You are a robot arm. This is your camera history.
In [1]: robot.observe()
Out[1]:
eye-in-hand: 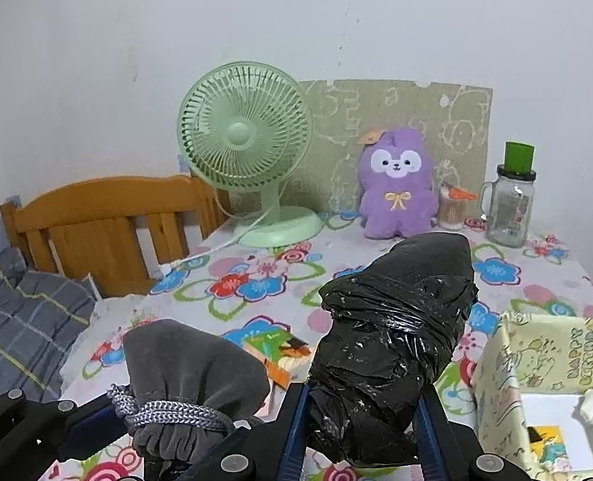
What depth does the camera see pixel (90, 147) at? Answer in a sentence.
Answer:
That's 88.6 centimetres.
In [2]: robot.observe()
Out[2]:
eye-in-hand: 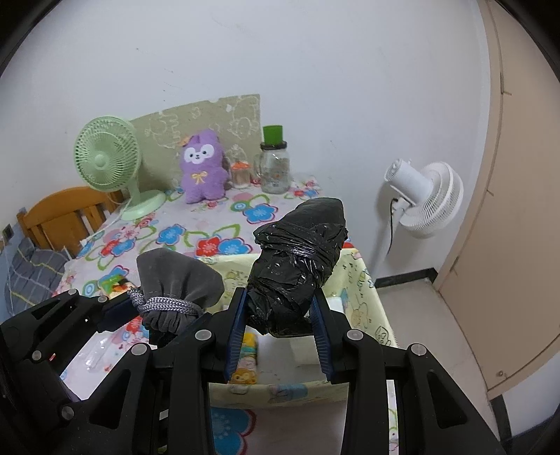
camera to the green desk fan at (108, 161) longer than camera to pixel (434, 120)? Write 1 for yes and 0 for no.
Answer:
0
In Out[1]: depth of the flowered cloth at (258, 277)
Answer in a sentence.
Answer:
It's 55.5 centimetres away.
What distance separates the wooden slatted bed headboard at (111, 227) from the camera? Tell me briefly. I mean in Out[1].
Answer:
92.6 centimetres.
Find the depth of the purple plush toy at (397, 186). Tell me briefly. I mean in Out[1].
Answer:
61.6 centimetres or so.
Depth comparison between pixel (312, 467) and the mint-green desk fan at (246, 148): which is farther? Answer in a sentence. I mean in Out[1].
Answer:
That's the mint-green desk fan at (246, 148).
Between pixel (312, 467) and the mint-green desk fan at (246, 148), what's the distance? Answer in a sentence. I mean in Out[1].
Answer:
They're about 44.5 centimetres apart.
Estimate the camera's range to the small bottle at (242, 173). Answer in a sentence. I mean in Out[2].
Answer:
It's about 61.2 centimetres away.
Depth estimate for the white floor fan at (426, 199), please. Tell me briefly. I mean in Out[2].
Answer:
Maybe 57.0 centimetres.
